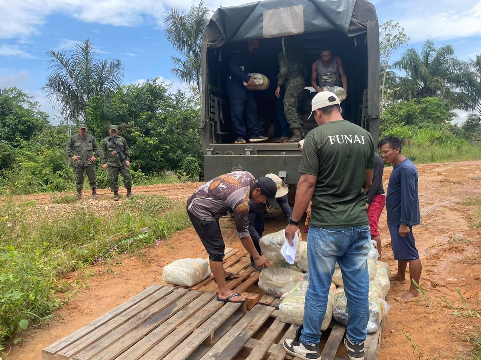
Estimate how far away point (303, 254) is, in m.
3.064
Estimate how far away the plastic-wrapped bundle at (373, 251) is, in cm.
314.5
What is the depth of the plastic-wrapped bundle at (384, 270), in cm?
315.4
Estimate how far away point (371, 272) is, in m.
2.873
